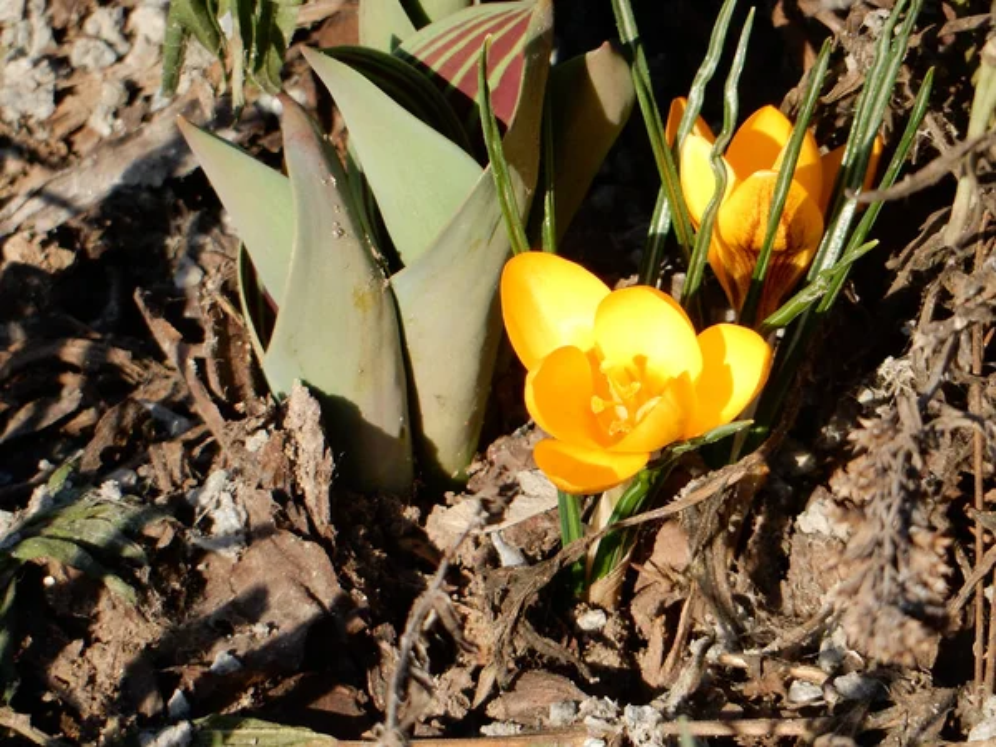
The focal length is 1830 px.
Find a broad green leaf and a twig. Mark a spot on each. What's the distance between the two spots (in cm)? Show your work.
Broad green leaf: at (339, 319), depth ≈ 38.2 cm
Twig: at (414, 636), depth ≈ 33.3 cm
Difference in the image plane ≈ 6.2 cm
Depth difference = 38.2 - 33.3 = 4.9 cm
Straight-line distance = √(difference in the image plane² + depth difference²) = √(6.2² + 4.9²) = 7.9 cm
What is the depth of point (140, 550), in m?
0.38
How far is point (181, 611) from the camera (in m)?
0.39
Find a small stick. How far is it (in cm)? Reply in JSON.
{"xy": [978, 485], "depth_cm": 38.0}
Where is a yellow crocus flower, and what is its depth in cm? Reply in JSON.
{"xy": [618, 369], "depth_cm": 36.2}
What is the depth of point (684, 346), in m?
0.35
